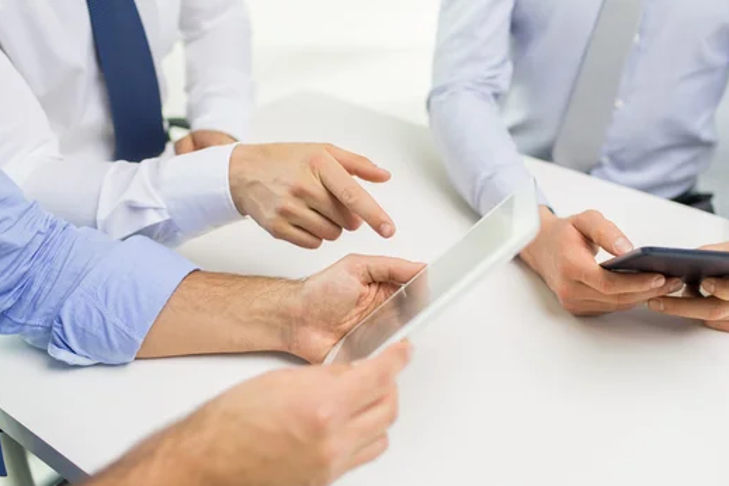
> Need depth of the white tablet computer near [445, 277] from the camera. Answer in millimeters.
Close to 961 millimeters.
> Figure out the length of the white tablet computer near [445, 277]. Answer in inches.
Looks like 8.7 inches.
